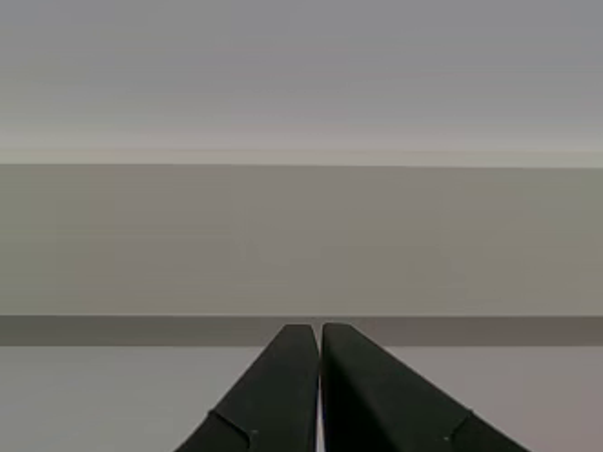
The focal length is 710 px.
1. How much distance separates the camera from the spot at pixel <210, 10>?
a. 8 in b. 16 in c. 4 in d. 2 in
b. 16 in
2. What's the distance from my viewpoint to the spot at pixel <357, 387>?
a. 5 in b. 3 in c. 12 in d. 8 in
b. 3 in
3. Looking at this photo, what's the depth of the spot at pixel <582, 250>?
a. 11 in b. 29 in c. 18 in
c. 18 in
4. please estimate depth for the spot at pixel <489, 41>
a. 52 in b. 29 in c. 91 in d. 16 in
d. 16 in
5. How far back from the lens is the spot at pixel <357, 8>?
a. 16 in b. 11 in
a. 16 in
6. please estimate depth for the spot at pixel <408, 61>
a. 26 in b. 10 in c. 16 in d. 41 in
c. 16 in
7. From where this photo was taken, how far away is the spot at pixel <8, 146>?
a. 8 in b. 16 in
b. 16 in
